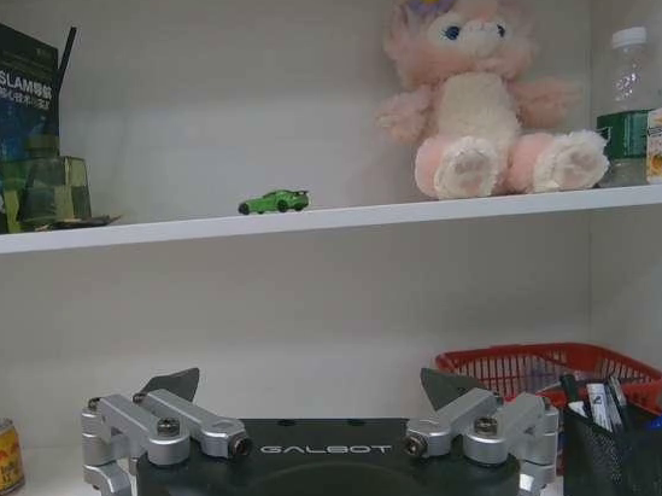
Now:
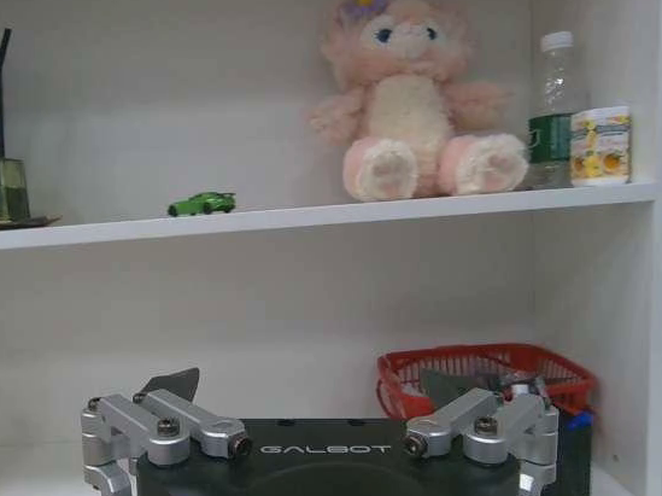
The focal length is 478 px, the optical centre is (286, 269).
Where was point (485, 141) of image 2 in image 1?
[565, 138]
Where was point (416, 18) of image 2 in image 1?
[486, 15]
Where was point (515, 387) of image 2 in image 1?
[590, 387]
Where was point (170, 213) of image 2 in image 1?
[240, 211]
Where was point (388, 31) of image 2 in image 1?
[457, 29]
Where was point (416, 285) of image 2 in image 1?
[472, 284]
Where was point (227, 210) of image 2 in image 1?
[299, 208]
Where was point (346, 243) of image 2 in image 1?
[402, 242]
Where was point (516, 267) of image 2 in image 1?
[573, 266]
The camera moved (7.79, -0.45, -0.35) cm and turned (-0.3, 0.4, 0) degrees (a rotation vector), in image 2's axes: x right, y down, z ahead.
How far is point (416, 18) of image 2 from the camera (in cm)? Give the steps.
In image 1: (486, 15)
Lens distortion: small
Without the rotation = (486, 15) rotated by (0.3, -0.4, 0) degrees = (483, 13)
Parallax in x = 483 - 416 = 67 px
Pixels from centre = 483 - 286 = 197 px
Depth = (focal length × move right - pixels from centre × move ahead) / parallax = (478 × 7.79 - 197 × (-0.35)) / 67 = (3723.62 - (-68.95)) / 67 = 3792.57 / 67 = 56.6 cm
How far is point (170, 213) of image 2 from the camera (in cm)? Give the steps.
In image 1: (240, 211)
Lens distortion: small
Without the rotation = (240, 211) rotated by (0.3, -0.4, 0) degrees = (237, 208)
Parallax in x = 237 - 170 = 67 px
Pixels from centre = 237 - 286 = -49 px
Depth = (focal length × move right - pixels from centre × move ahead) / parallax = (478 × 7.79 - (-49) × (-0.35)) / 67 = (3723.62 - 17.15) / 67 = 3706.47 / 67 = 55.3 cm
